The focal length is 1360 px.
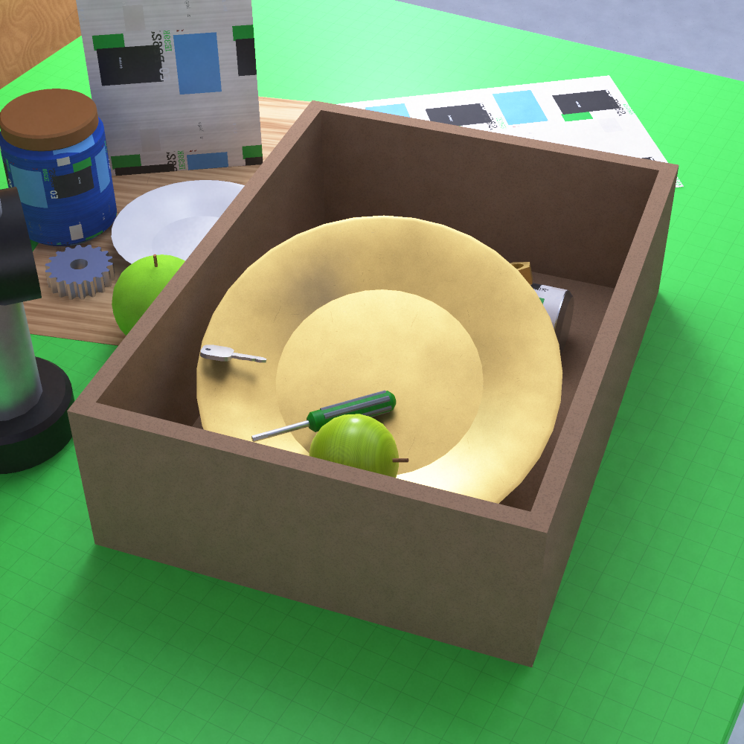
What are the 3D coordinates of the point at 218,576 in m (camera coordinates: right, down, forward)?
(-0.099, 0.133, 0.882)

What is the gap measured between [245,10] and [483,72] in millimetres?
321

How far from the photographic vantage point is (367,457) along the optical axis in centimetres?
83.9

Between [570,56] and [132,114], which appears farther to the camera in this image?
[570,56]

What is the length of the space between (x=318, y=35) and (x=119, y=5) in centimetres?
35.5

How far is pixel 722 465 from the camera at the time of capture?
37.76 inches

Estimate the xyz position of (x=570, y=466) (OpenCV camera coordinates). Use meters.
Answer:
(0.115, 0.055, 0.789)

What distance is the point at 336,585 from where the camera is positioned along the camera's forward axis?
84.4 centimetres

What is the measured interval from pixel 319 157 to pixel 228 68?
0.464ft

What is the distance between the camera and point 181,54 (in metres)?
1.180

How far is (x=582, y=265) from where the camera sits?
1107mm

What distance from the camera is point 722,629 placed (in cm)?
84.9

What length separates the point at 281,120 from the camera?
1.324 m

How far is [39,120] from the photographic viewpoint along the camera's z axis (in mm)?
1112

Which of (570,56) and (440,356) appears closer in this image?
(440,356)

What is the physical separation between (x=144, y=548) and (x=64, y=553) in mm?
56

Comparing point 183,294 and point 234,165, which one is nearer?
point 183,294

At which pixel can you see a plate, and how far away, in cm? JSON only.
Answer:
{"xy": [396, 338], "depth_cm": 94.1}

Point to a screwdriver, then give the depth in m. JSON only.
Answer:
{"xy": [332, 411], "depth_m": 0.894}
